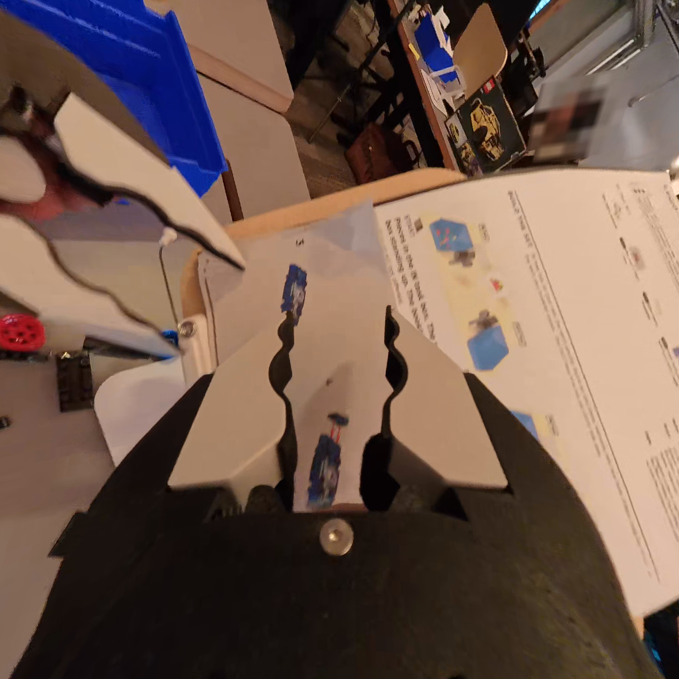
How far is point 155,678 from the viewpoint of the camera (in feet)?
0.12

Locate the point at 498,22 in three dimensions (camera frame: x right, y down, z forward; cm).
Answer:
(72.3, -144.4, 129.6)

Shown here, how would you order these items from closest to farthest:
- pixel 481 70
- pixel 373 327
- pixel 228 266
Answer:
pixel 373 327 → pixel 228 266 → pixel 481 70

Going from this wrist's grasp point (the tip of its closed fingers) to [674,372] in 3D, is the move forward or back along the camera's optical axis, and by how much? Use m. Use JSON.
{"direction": "forward", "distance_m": 0.053}

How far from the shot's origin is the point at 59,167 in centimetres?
14.1

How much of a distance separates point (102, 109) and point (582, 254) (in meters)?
0.29

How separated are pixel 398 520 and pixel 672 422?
261 mm

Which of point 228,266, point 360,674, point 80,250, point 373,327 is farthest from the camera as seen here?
point 80,250

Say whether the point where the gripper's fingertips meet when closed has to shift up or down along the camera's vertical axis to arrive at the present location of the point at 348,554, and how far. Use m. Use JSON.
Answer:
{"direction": "down", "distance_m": 0.051}

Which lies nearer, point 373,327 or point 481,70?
point 373,327

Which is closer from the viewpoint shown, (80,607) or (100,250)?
(80,607)

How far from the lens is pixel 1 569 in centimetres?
21.8

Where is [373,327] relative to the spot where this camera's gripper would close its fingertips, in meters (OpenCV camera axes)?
(0.021, 0.007, 0.024)

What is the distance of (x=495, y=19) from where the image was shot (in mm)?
1309

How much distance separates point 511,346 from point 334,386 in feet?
0.39

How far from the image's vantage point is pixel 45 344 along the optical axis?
0.27 meters

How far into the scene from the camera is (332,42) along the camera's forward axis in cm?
239.7

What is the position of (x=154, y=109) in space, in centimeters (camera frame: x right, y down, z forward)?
(-26.1, -32.5, 40.2)

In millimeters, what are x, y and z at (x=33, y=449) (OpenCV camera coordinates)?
(-264, 95, 245)

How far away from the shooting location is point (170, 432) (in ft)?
0.24

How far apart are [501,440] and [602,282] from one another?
0.21 m

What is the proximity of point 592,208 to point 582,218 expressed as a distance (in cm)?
1.7

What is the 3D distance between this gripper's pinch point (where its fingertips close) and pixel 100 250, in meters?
0.32

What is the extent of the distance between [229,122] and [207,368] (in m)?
0.51

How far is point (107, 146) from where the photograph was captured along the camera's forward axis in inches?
5.03

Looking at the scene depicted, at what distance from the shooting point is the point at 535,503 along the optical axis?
2.29 inches

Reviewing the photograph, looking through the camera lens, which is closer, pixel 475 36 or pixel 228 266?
pixel 228 266
